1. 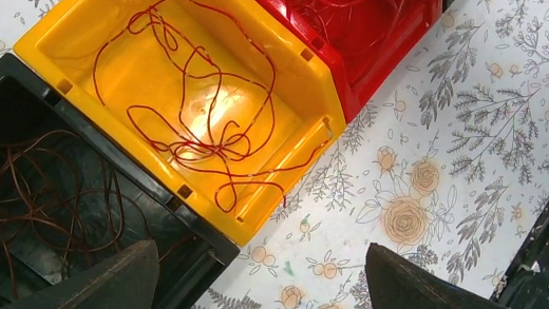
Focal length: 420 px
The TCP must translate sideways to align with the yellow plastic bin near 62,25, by 0.11 m to the left.
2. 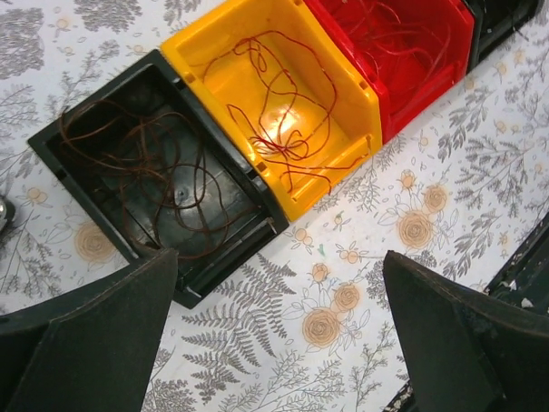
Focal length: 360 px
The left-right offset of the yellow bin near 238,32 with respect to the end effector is 0.04 m to the left.
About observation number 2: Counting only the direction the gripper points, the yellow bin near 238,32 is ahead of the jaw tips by 0.25 m.
